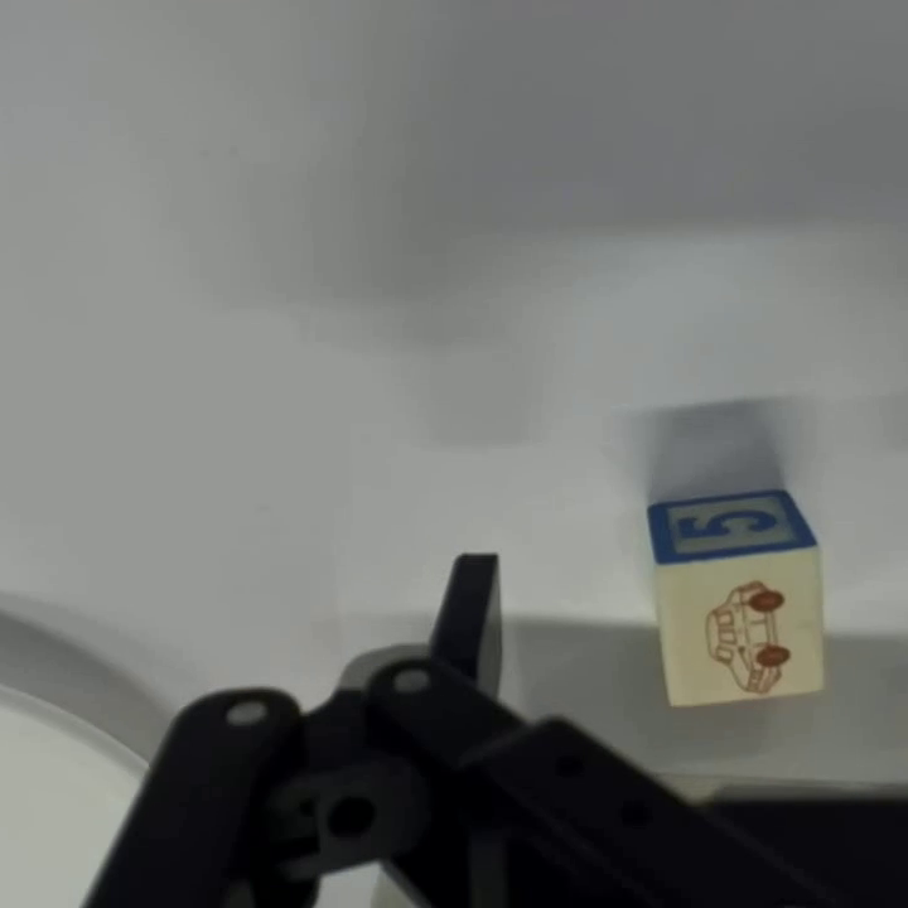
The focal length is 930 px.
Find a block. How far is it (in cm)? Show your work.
Pixel: (732, 540)
Endpoints: (729, 496), (748, 698)
Apparent span = √((748 - 729)² + (698 - 496)²) = 203 px
Real span ≈ 4.0 cm
Depth = focal length × real span / apparent span = 930 × 4.0 / 203 = 18.3 cm
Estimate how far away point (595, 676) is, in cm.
20.7
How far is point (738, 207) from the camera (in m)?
0.174
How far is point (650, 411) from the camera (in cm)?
18.7
